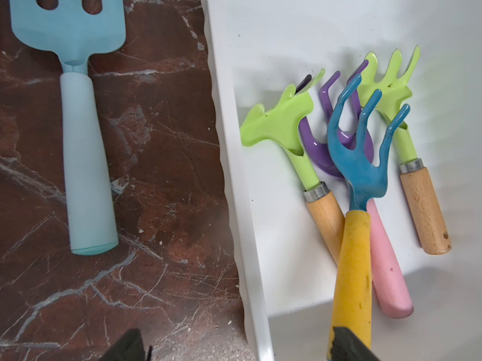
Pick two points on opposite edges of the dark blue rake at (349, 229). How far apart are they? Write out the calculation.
Actual span: about 20.5 cm
Opposite edges: (328, 357), (372, 94)
Apparent span = sqrt((372 - 328)^2 + (357 - 94)^2) = 267 px
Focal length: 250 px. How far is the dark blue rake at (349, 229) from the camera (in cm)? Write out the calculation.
Depth = focal length * actual span / apparent span = 250 * 20.5 / 267 = 19.2 cm
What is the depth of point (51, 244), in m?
0.156
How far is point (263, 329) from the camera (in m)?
0.121
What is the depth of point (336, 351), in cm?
9.1
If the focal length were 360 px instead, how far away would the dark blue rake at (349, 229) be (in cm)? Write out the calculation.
Depth = focal length * actual span / apparent span = 360 * 20.5 / 267 = 27.6 cm
